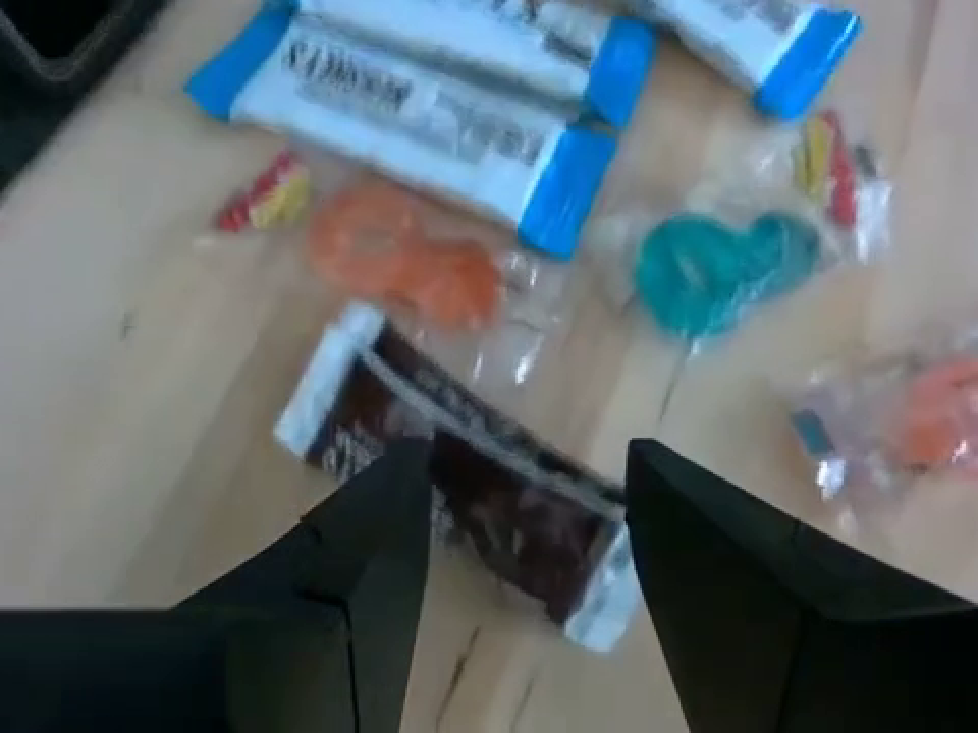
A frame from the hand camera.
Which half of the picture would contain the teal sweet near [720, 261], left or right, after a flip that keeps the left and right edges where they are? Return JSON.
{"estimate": "right"}
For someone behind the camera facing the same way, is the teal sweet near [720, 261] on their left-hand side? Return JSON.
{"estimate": "no"}
